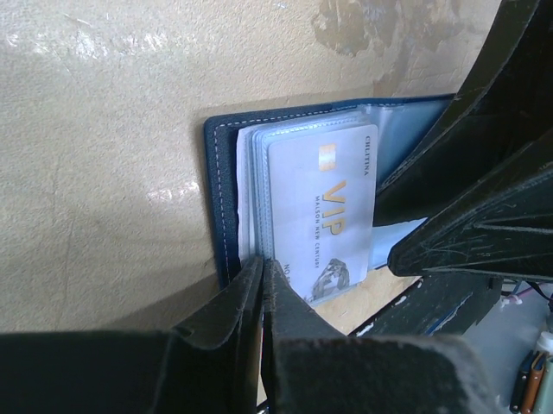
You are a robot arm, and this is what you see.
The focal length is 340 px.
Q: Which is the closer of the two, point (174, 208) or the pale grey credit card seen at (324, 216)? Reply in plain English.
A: Going with point (174, 208).
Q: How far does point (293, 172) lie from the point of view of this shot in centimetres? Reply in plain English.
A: Close to 13.4 cm.
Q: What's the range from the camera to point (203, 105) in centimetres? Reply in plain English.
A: Roughly 12.0 cm from the viewpoint.
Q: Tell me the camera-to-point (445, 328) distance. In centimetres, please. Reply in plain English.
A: Estimated at 32.0 cm.
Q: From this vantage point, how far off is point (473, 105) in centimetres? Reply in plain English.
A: Close to 14.9 cm.
